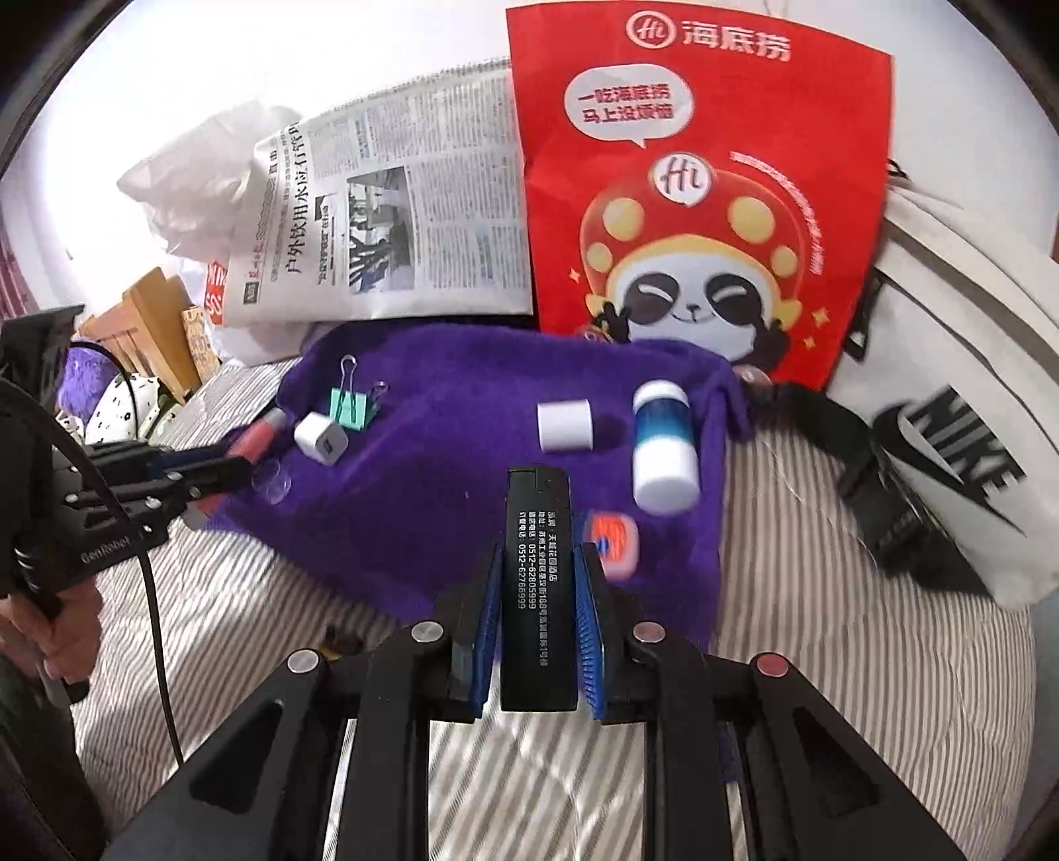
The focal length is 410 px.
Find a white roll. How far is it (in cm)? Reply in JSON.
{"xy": [564, 426], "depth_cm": 24.0}
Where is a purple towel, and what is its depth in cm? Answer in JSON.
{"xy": [464, 424], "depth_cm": 27.9}
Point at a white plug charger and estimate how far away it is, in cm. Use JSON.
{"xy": [320, 439], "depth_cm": 25.2}
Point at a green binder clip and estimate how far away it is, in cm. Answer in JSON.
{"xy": [351, 406], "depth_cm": 28.4}
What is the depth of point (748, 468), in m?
0.24
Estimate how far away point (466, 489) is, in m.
0.24
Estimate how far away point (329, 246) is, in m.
0.28
